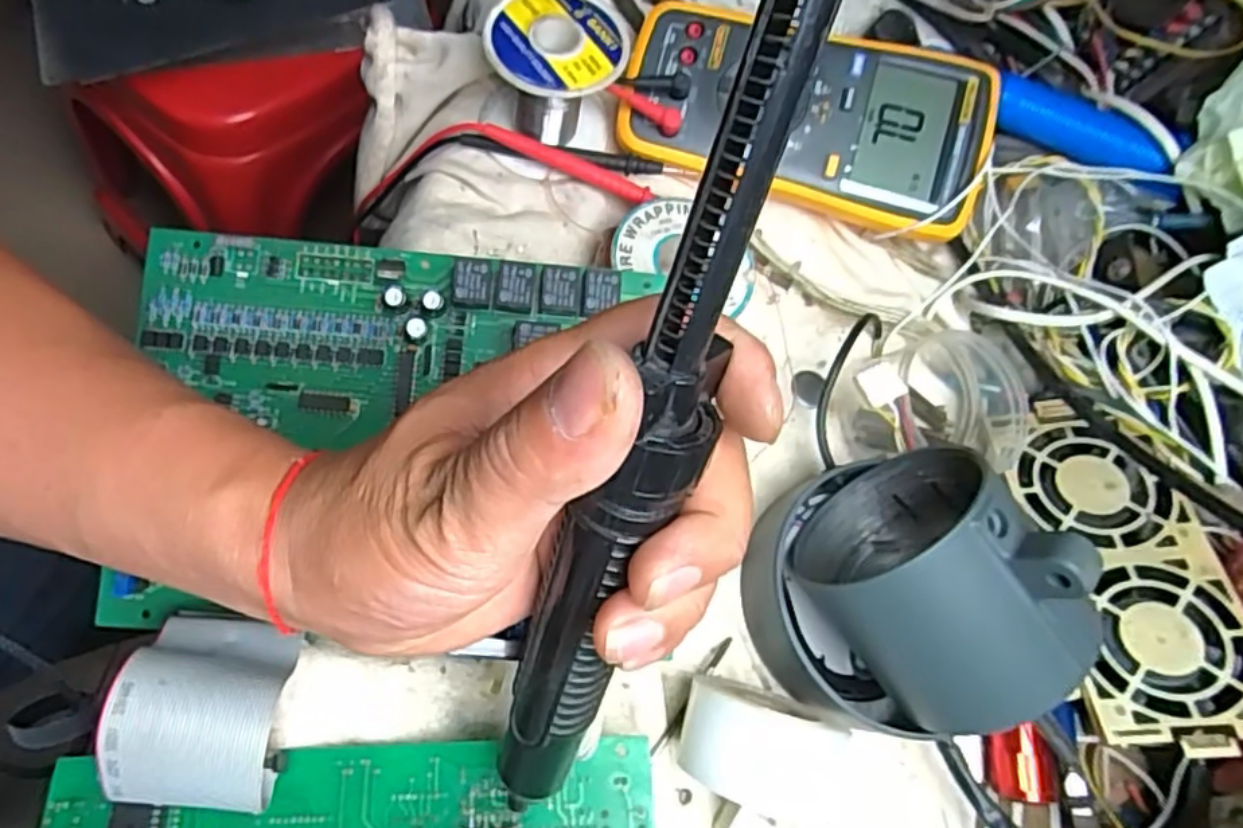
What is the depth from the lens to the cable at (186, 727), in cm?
26.9
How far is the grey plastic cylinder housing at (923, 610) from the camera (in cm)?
29.7
